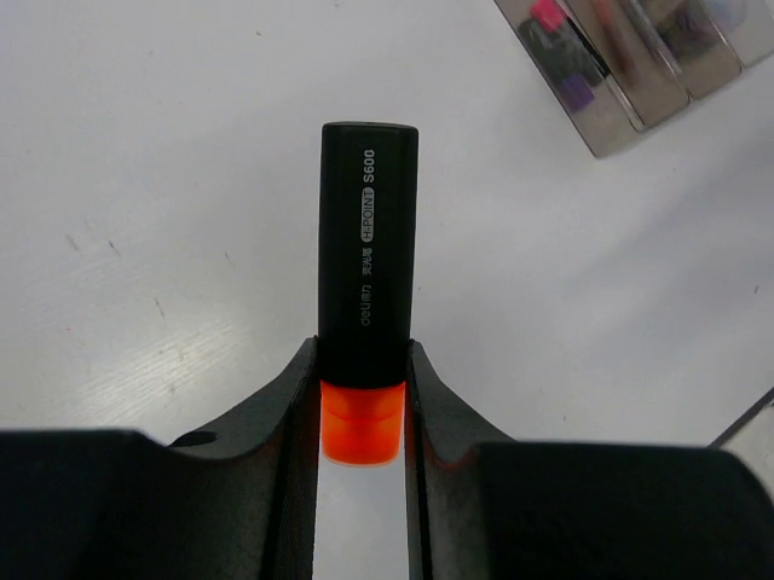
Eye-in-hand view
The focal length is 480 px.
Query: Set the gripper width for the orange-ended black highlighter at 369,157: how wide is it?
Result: roughly 0.026 m
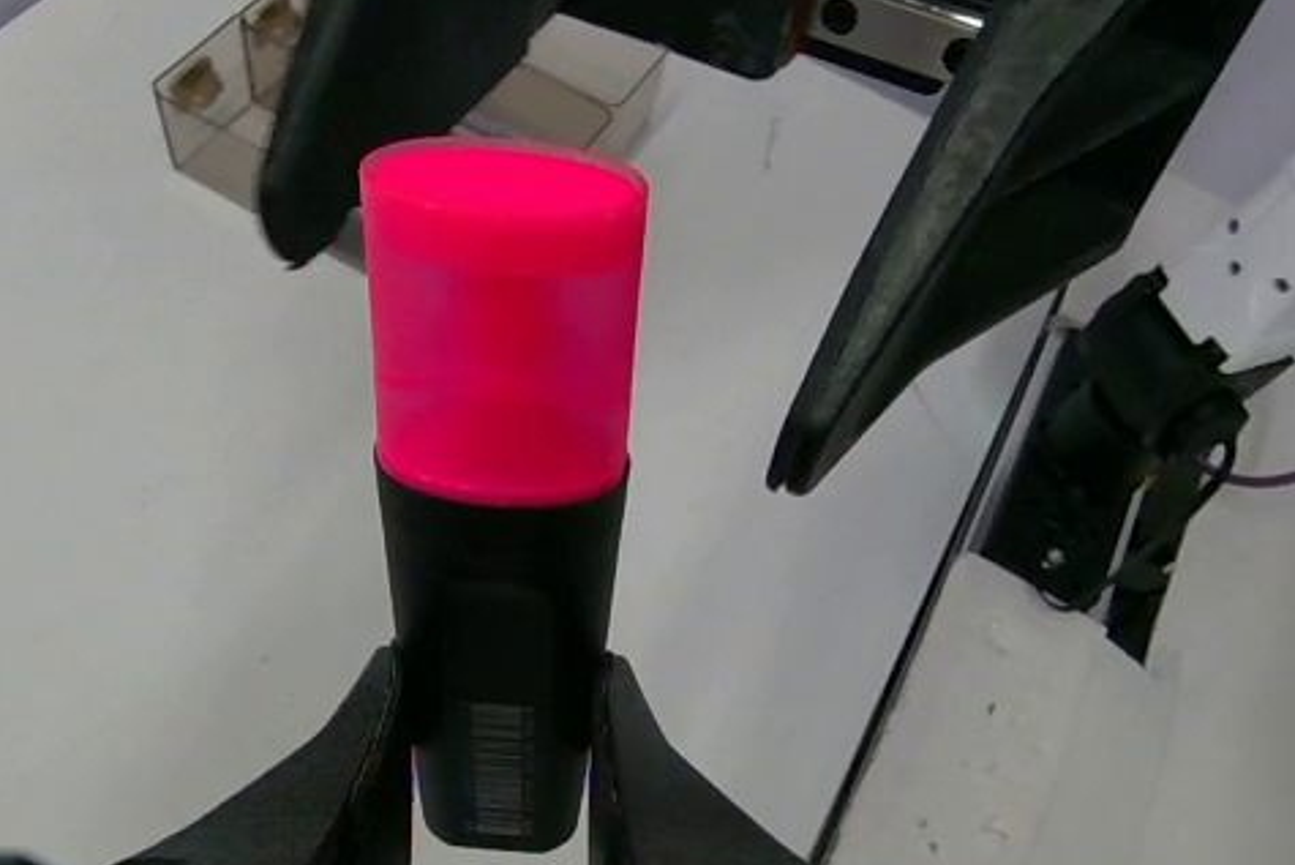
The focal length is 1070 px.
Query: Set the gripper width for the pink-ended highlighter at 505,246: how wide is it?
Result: roughly 0.026 m
